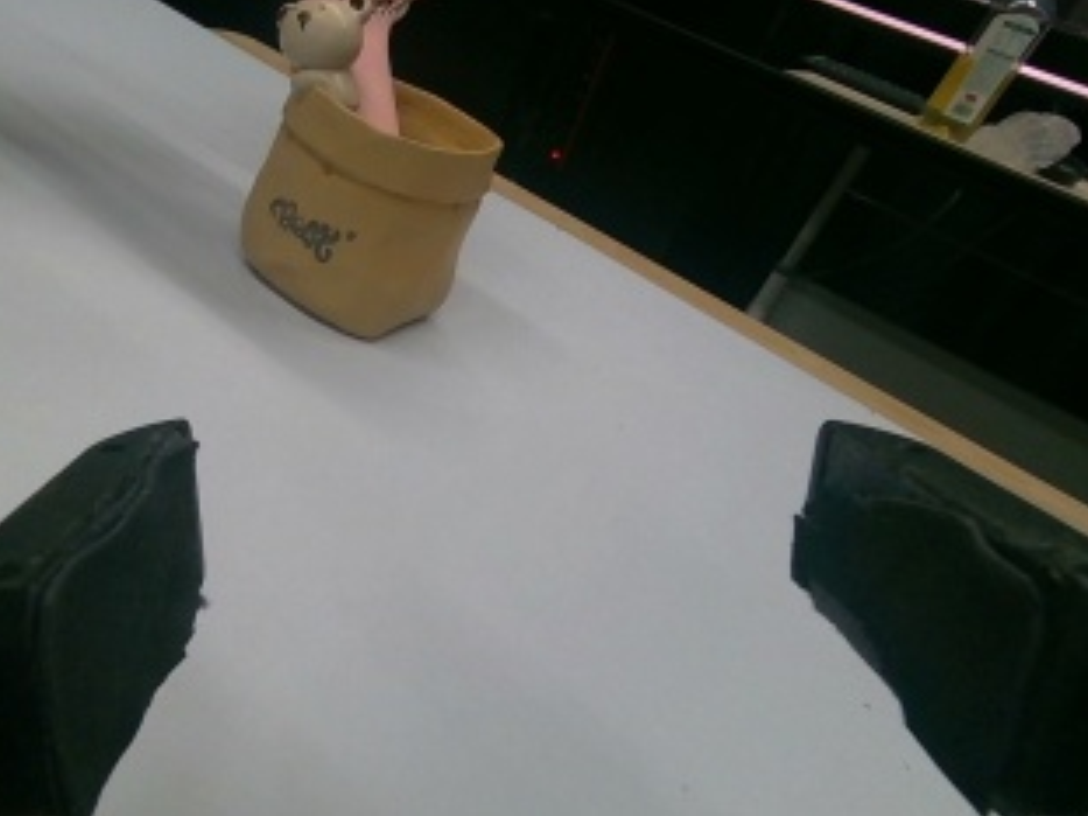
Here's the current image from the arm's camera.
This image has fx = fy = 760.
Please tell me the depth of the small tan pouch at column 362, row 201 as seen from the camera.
Around 10.1 inches.
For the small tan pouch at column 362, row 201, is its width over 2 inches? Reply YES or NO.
YES
